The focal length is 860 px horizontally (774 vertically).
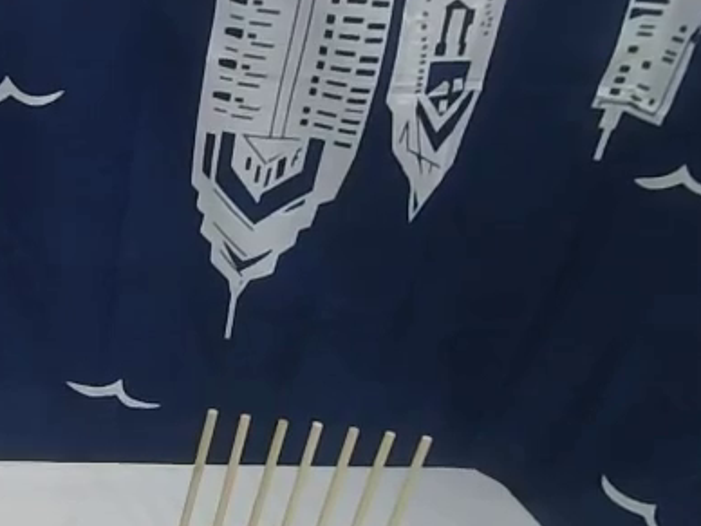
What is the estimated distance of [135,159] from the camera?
692mm

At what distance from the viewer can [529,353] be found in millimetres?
871

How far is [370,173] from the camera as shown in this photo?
2.394ft

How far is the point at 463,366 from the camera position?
2.845ft

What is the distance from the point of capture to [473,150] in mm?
770

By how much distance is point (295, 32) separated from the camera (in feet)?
2.152

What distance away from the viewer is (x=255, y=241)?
74.5 cm

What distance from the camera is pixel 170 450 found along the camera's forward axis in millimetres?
844
